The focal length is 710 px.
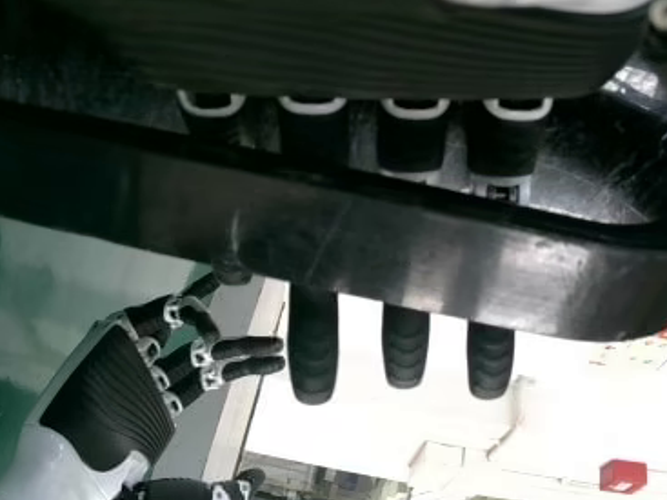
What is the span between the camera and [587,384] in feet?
2.978

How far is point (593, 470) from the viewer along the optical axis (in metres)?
0.932

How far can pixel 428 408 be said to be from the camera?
91.3 cm

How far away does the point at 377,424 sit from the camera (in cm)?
93.5

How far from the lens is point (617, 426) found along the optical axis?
0.935 m

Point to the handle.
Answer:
(388, 250)

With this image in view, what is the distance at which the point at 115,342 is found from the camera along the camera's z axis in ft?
0.890
